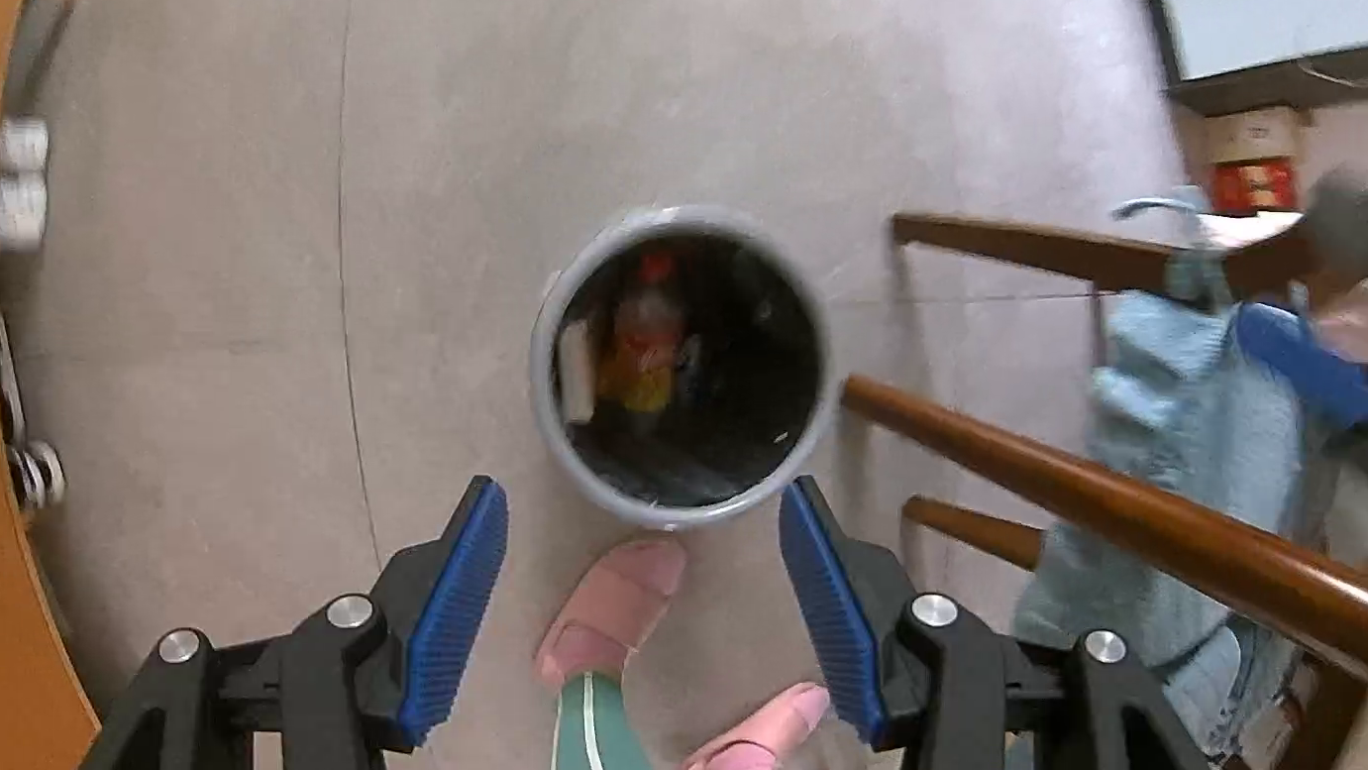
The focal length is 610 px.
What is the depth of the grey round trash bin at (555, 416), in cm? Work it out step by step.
True size ≈ 23.1 cm
Edge pixels: (559, 460), (801, 276)
Size in the image = √((801 − 559)² + (460 − 276)²) = 304 px
Distance from the camera = focal length × true size ÷ size in the image = 610 × 23.1 ÷ 304 = 46.4 cm
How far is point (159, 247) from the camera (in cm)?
56.1
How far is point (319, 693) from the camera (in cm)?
6.2
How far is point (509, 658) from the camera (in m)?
0.679
